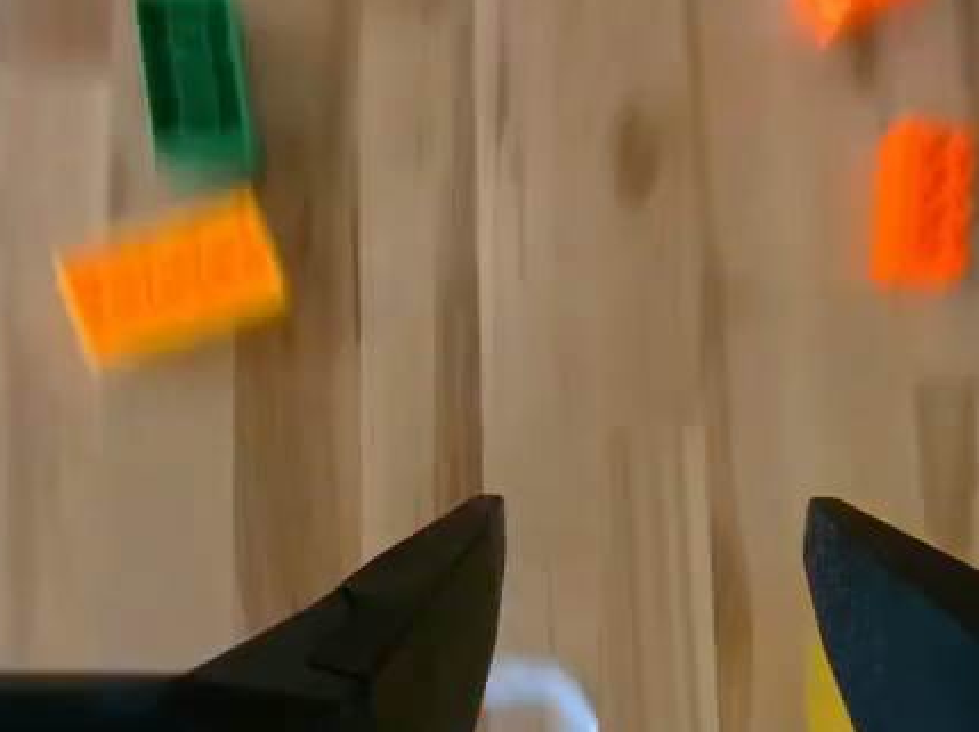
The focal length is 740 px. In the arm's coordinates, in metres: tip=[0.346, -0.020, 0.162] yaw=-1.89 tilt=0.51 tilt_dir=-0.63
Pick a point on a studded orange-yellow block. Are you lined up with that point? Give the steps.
Studded orange-yellow block: pixel (163, 288)
Going straight down, the gripper lands at: (551, 517)
Error right in the image ~ -0.134 m
Error up in the image ~ 0.077 m
Image right, in the arm's axes = (cos(yaw), sin(yaw)) = (cos(-1.89), sin(-1.89)) = (-0.314, -0.949)
Image up, in the arm's axes = (-sin(yaw), cos(yaw)) = (0.949, -0.314)
Move = error right * image right + error up * image up = -0.134 * (-0.314, -0.949) + 0.077 * (0.949, -0.314) = (0.115, 0.103) m
Target = tip + move = (0.346, -0.020) + (0.115, 0.103) = (0.461, 0.083) m
Distance to move = sqrt(0.115**2 + 0.103**2) = 0.154 m
Lined up (within 0.02 m)? 0.154 >= 0.02, so no
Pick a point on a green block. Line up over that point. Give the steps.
Green block: pixel (201, 126)
Going straight down, the gripper lands at: (551, 517)
Error right in the image ~ -0.126 m
Error up in the image ~ 0.135 m
Image right, in the arm's axes = (cos(yaw), sin(yaw)) = (cos(-1.89), sin(-1.89)) = (-0.314, -0.949)
Image up, in the arm's axes = (-sin(yaw), cos(yaw)) = (0.949, -0.314)
Move = error right * image right + error up * image up = -0.126 * (-0.314, -0.949) + 0.135 * (0.949, -0.314) = (0.168, 0.077) m
Target = tip + move = (0.346, -0.020) + (0.168, 0.077) = (0.514, 0.057) m
Distance to move = sqrt(0.168**2 + 0.077**2) = 0.185 m
Already lined up (within 0.02 m)? 0.185 >= 0.02, so no
